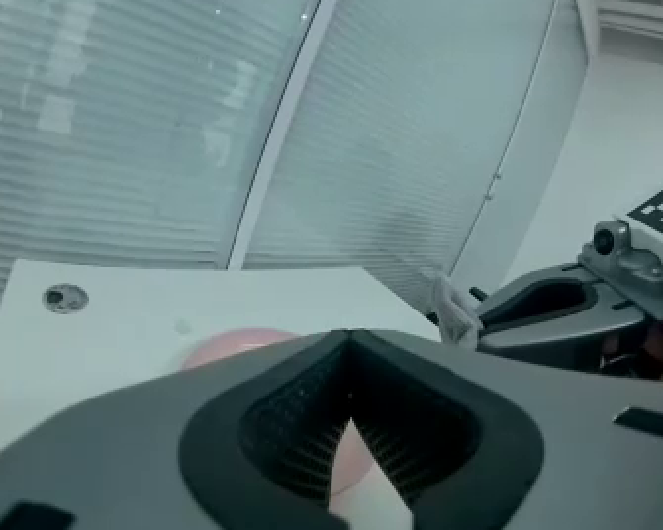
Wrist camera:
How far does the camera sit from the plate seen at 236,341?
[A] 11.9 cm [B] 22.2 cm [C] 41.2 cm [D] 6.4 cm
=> [C]
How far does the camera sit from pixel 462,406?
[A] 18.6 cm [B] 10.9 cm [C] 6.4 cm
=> [C]
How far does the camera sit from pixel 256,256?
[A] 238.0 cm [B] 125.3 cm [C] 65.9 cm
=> [C]
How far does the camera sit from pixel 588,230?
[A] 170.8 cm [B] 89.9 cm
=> [A]
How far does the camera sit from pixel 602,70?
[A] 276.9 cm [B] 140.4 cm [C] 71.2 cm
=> [B]
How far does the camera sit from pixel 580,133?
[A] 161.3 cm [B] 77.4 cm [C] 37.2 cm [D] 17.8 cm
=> [A]
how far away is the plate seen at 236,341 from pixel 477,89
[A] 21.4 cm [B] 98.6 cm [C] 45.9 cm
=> [B]
